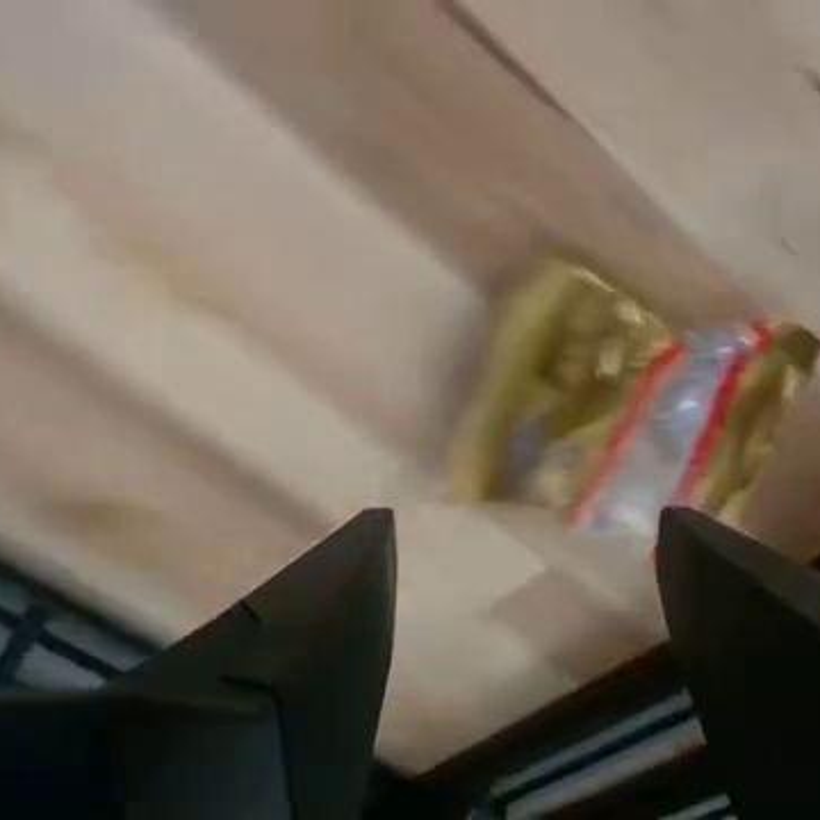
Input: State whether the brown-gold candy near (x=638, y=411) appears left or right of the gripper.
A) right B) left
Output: A) right
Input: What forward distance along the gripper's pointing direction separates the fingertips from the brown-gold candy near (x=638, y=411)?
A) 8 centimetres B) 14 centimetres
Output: A) 8 centimetres
